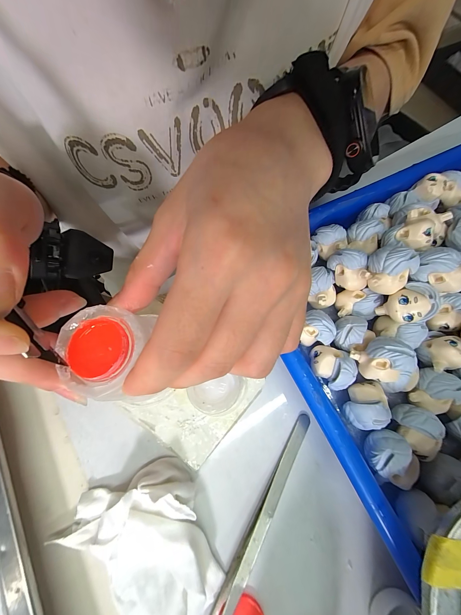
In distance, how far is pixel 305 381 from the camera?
13.3 centimetres

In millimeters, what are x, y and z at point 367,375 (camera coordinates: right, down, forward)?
(77, 38, 129)

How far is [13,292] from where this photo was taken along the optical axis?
3.17 inches

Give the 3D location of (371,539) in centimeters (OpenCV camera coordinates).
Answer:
(8.2, 13.4, 13.3)

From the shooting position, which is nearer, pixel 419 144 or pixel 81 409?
pixel 81 409

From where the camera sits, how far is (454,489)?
0.12 m

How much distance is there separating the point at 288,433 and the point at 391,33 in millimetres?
283

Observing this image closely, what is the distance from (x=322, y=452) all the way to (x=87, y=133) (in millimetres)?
270

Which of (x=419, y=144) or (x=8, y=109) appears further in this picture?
(x=419, y=144)

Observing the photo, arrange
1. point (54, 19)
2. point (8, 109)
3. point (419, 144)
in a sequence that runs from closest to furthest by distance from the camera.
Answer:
point (54, 19) < point (8, 109) < point (419, 144)

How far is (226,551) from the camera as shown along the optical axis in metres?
0.13

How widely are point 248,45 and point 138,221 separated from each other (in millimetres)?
168

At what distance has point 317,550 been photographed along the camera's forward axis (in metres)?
0.13

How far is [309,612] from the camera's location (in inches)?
4.93

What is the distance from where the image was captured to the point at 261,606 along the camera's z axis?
125mm

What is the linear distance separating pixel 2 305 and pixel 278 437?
0.513ft

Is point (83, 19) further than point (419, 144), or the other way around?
point (419, 144)

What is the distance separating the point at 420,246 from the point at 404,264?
0.087 ft

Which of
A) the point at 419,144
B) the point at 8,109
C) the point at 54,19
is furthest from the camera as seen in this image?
the point at 419,144

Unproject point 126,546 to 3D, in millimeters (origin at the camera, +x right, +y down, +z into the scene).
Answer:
(-52, 120, 116)

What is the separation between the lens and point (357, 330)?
13.7cm

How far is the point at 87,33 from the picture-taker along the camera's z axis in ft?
0.40

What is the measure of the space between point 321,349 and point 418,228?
0.09 meters
